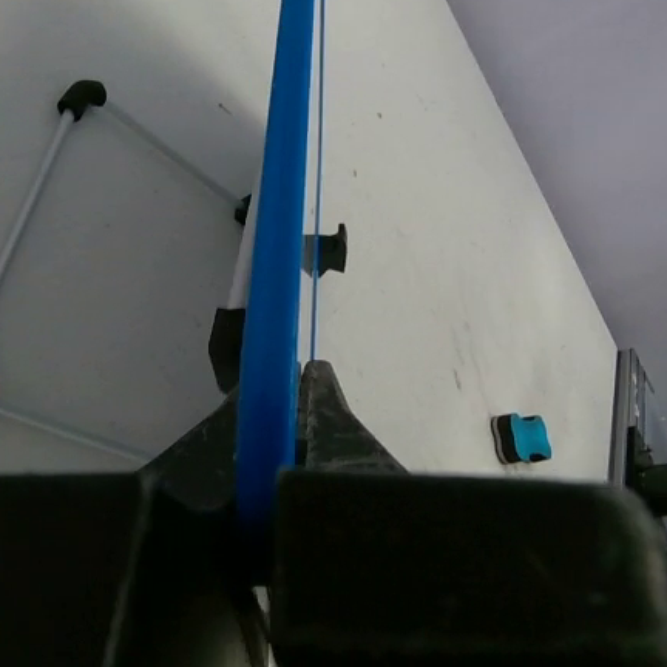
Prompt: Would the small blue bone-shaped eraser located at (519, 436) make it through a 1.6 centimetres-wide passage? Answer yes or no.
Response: no

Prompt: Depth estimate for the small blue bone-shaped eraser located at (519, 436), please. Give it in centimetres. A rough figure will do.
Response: I'd say 49 centimetres.

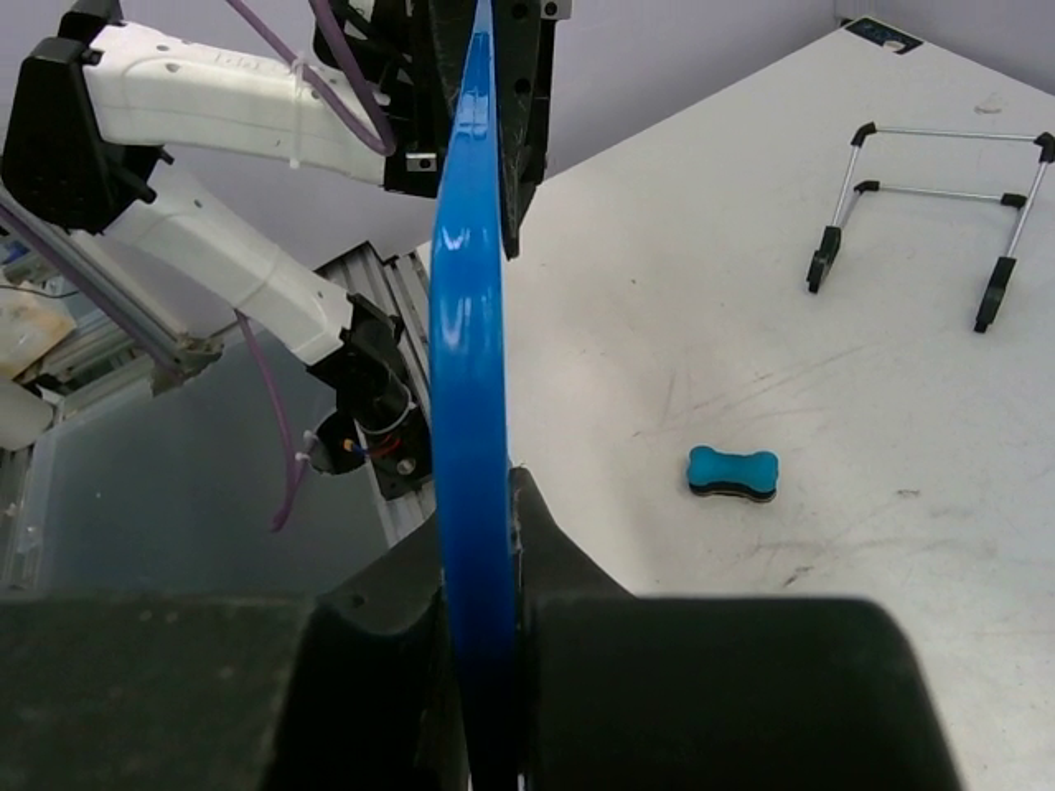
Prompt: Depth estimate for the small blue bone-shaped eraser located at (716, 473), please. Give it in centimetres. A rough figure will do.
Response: I'd say 54 centimetres.

